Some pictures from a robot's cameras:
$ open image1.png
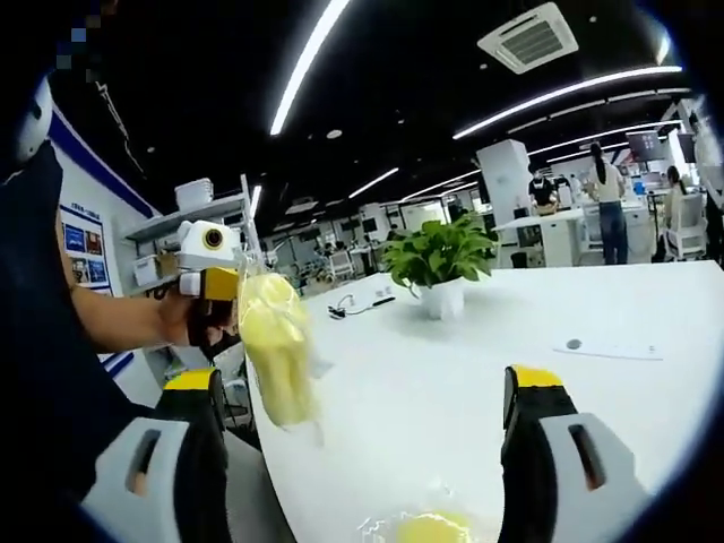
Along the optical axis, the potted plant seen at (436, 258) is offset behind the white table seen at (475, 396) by 27.8 cm.
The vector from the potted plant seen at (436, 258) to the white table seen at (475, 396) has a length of 37.8 cm.
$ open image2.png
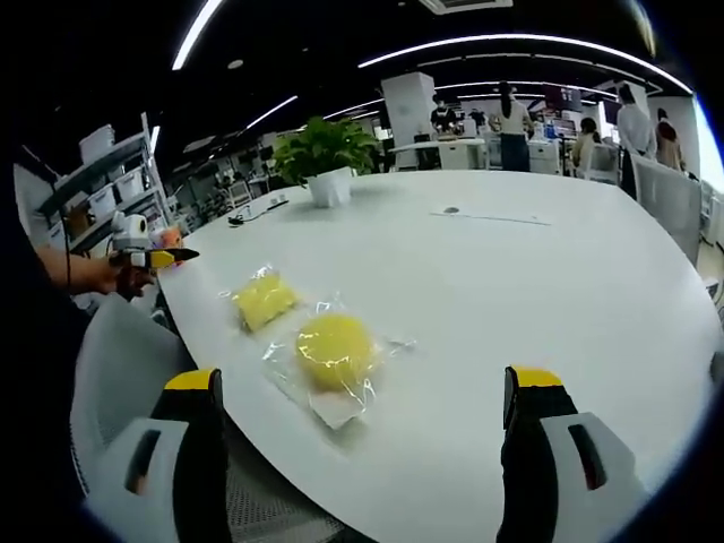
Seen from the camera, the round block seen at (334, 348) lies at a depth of 21.2 cm.
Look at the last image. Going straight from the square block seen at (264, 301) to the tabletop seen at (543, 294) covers 38.4 cm.
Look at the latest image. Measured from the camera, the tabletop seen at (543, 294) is 24.3 cm away.
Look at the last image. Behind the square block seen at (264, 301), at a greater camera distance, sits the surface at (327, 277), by 8.4 cm.
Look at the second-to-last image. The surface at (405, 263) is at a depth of 72.0 cm.
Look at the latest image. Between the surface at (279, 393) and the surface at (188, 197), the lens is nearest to the surface at (279, 393).
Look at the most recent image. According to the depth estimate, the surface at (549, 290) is 24.5 cm from the camera.
